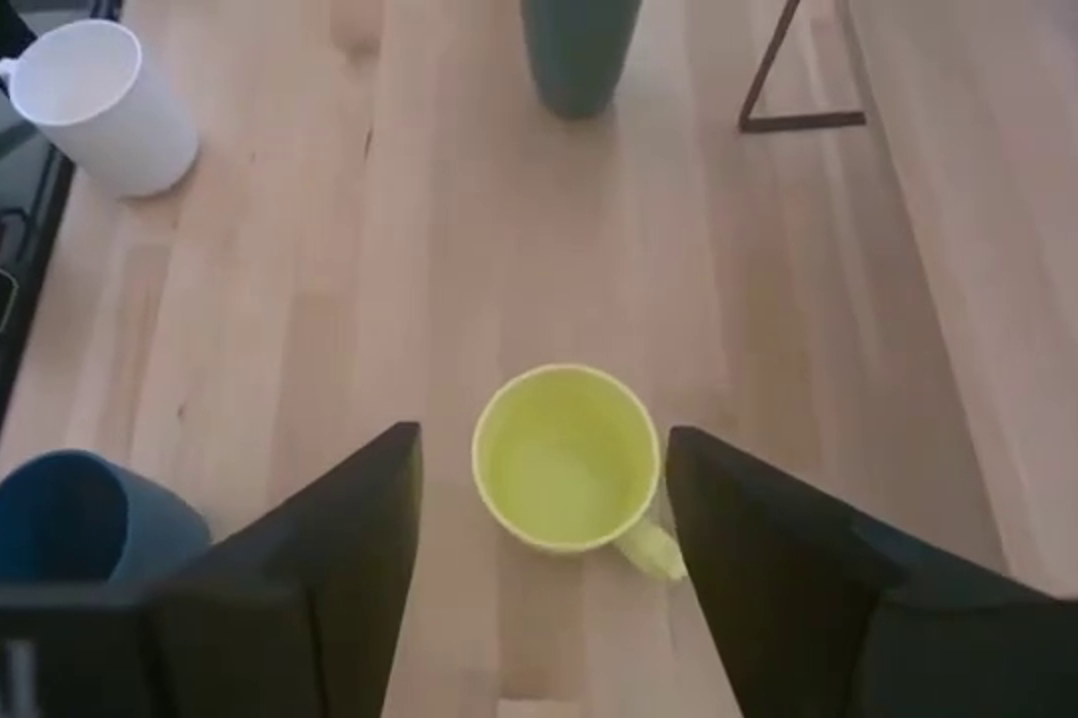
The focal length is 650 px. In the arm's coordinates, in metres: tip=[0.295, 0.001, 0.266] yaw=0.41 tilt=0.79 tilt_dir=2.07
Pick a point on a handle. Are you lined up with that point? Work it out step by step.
Handle: at (647, 547)
Where the gripper would land if lowered straight down: (555, 603)
Gap right in the picture ≈ 0.043 m
Gap up in the picture ≈ 0.018 m
Picture right, in the arm's axes = (cos(yaw), sin(yaw)) = (cos(0.41), sin(0.41)) = (0.917, 0.399)
Picture up, in the arm's axes = (-sin(yaw), cos(yaw)) = (-0.399, 0.917)
Move = gap right * picture right + gap up * picture up = 0.043 * (0.917, 0.399) + 0.018 * (-0.399, 0.917) = (0.032, 0.034) m
Target = tip + move = (0.295, 0.001) + (0.032, 0.034) = (0.327, 0.035) m
Length of the move = sqrt(0.032^2 + 0.034^2) = 0.047 m
Lined up (within 0.02 m)? 0.047 >= 0.02, so no
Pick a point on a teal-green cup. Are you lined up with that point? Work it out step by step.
Teal-green cup: at (577, 29)
Where the gripper would land if lowered straight down: (555, 603)
Gap right in the picture ≈ 0.026 m
Gap up in the picture ≈ 0.314 m
Picture right, in the arm's axes = (cos(yaw), sin(yaw)) = (cos(0.41), sin(0.41)) = (0.917, 0.399)
Picture up, in the arm's axes = (-sin(yaw), cos(yaw)) = (-0.399, 0.917)
Move = gap right * picture right + gap up * picture up = 0.026 * (0.917, 0.399) + 0.314 * (-0.399, 0.917) = (-0.101, 0.298) m
Target = tip + move = (0.295, 0.001) + (-0.101, 0.298) = (0.194, 0.299) m
Length of the move = sqrt((-0.101)^2 + 0.298^2) = 0.315 m
Lined up (within 0.02 m)? 0.315 >= 0.02, so no
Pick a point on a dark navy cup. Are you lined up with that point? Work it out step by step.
Dark navy cup: at (79, 523)
Where the gripper would land if lowered straight down: (555, 603)
Gap right in the picture ≈ -0.251 m
Gap up in the picture ≈ 0.036 m
Picture right, in the arm's axes = (cos(yaw), sin(yaw)) = (cos(0.41), sin(0.41)) = (0.917, 0.399)
Picture up, in the arm's axes = (-sin(yaw), cos(yaw)) = (-0.399, 0.917)
Move = gap right * picture right + gap up * picture up = -0.251 * (0.917, 0.399) + 0.036 * (-0.399, 0.917) = (-0.245, -0.067) m
Target = tip + move = (0.295, 0.001) + (-0.245, -0.067) = (0.050, -0.066) m
Length of the move = sqrt((-0.245)^2 + (-0.067)^2) = 0.254 m
Lined up (within 0.02 m)? 0.254 >= 0.02, so no
